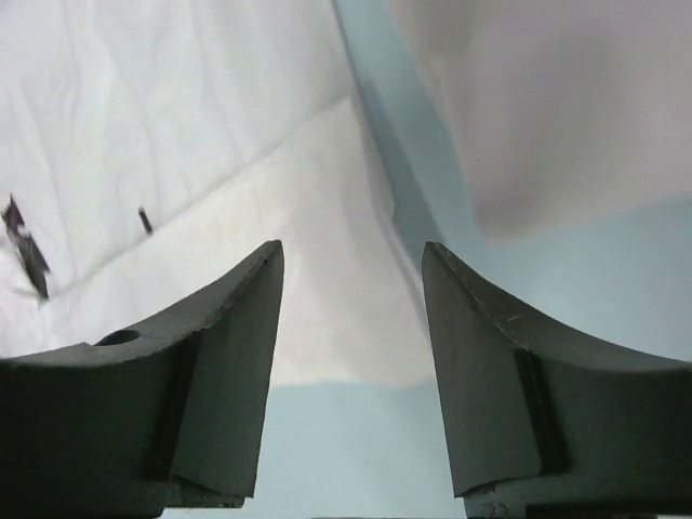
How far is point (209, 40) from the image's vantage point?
0.25 meters

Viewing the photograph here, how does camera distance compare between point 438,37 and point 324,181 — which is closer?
point 438,37

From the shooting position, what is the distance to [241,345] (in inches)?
3.71

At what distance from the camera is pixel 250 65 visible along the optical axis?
9.26 inches

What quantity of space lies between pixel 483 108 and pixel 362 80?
6.2cm

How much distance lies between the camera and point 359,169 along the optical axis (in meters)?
0.21

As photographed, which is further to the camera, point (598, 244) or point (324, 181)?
point (324, 181)

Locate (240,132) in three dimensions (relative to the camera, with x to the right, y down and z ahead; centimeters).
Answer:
(-7.5, -7.6, 24.9)

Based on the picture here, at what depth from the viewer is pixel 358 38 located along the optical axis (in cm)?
17.3

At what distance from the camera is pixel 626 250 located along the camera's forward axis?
0.498 feet

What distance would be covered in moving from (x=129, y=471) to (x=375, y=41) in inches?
6.72

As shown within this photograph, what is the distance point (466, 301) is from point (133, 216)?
316 millimetres

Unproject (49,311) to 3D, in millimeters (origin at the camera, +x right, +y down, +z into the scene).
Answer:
(-368, 70, 451)

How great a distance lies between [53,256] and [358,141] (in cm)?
39.6

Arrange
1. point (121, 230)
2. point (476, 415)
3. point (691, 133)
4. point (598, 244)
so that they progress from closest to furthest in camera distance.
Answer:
1. point (476, 415)
2. point (691, 133)
3. point (598, 244)
4. point (121, 230)

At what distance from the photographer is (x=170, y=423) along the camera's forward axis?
6.4cm

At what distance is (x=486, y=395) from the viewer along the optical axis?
0.08 m

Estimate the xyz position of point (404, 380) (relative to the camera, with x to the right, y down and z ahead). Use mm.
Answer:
(26, 73, 228)

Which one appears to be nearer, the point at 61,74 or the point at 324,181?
the point at 324,181

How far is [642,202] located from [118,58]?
346 mm

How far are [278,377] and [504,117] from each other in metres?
0.22

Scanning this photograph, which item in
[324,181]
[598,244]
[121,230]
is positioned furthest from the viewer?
[121,230]

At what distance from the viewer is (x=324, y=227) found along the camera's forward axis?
23.2 centimetres
